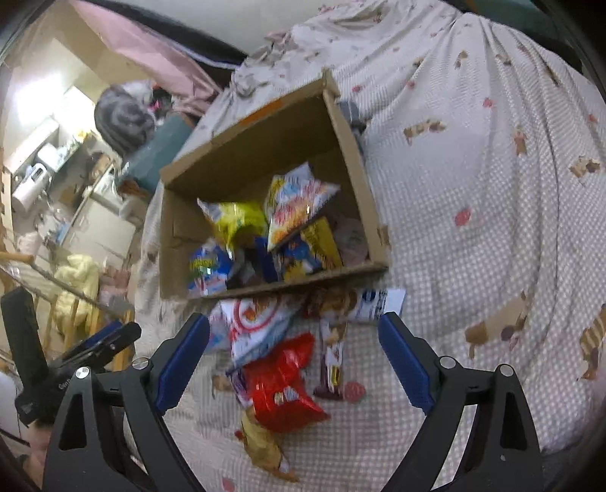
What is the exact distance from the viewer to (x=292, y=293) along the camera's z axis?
23.9 cm

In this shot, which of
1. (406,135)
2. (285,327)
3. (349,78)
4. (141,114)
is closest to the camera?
(285,327)

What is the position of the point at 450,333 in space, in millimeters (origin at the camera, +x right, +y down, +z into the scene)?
(139, 73, 163)

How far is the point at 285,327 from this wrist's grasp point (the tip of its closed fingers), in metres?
0.112

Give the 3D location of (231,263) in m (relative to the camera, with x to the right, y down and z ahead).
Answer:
(-0.075, 0.015, 0.278)

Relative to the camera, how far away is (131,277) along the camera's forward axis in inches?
74.72

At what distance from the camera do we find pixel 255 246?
0.921 feet

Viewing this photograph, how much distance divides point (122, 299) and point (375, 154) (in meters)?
1.814

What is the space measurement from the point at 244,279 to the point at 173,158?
562 millimetres

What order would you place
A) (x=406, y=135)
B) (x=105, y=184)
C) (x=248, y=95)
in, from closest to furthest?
(x=406, y=135), (x=248, y=95), (x=105, y=184)

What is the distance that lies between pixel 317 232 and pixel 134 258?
99.69 inches

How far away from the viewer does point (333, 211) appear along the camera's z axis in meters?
0.280

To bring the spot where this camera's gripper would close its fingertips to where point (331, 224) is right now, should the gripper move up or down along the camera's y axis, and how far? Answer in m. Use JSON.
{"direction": "up", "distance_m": 0.068}

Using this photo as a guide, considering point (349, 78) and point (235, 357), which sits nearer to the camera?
point (235, 357)

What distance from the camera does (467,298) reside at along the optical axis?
16.4cm

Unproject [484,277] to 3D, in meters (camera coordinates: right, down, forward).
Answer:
(0.177, 0.024, 0.161)

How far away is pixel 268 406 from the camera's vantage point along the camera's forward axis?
0.557ft

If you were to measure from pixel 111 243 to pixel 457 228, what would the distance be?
2.851 m

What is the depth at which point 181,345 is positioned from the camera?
8.1 centimetres

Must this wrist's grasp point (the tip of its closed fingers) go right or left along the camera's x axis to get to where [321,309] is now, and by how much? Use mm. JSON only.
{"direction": "right", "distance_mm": 27}

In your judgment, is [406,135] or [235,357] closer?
[235,357]

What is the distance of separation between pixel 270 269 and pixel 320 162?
159 mm

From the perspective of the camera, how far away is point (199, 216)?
373mm

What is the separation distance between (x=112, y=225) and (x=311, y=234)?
9.190 ft

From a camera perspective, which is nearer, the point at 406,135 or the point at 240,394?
the point at 240,394

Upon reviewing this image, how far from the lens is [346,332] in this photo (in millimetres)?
219

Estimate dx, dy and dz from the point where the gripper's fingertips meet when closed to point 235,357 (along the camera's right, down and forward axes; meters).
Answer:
(-0.050, 0.052, 0.048)
